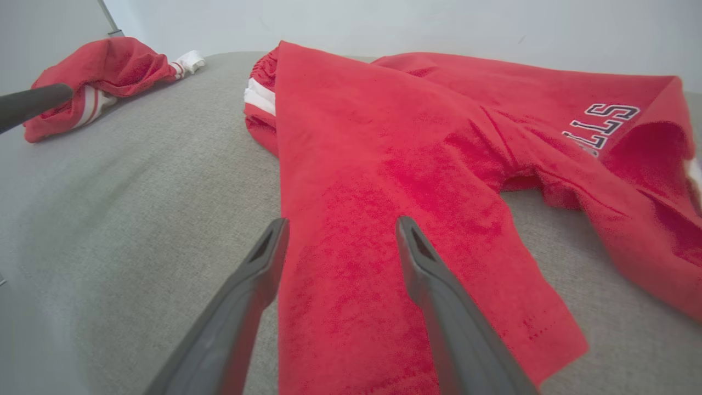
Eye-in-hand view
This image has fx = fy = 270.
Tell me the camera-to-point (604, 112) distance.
16.7 cm
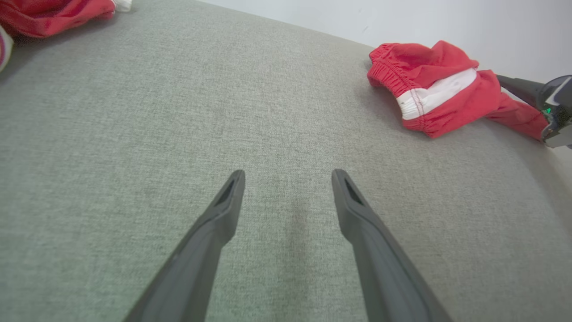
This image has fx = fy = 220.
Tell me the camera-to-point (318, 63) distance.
24.4 cm
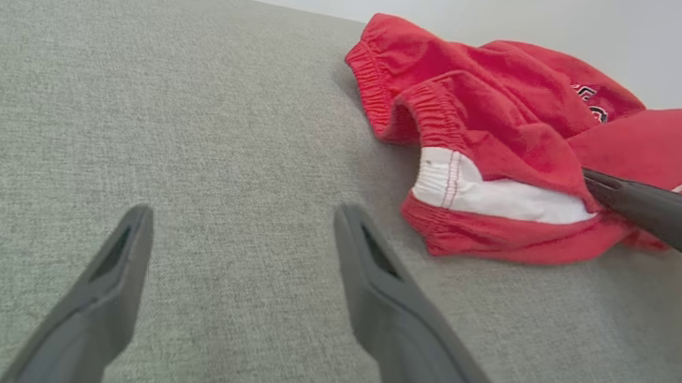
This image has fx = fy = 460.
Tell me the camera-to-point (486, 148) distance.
22.4 cm
